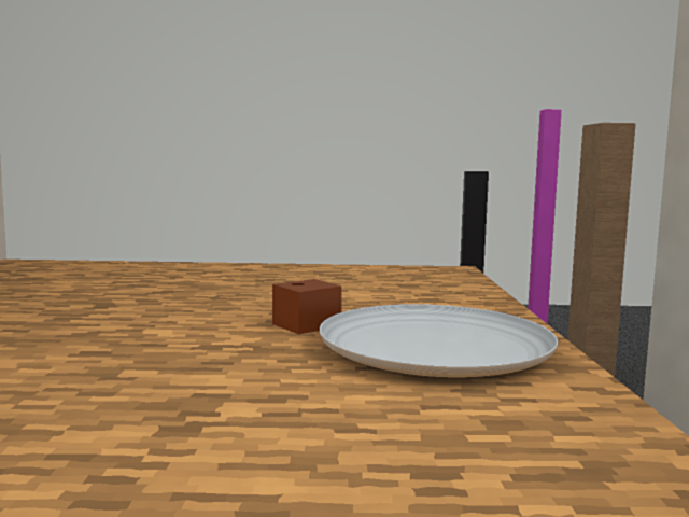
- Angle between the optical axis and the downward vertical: 81 degrees
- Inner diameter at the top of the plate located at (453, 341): 24.2cm
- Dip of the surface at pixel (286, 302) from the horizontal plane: 90 degrees
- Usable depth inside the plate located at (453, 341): 1.8cm
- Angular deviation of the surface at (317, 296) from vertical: 0 degrees
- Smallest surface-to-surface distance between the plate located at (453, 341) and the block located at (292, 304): 1.4cm
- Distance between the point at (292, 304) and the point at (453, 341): 18.7cm
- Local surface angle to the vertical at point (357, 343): 90 degrees
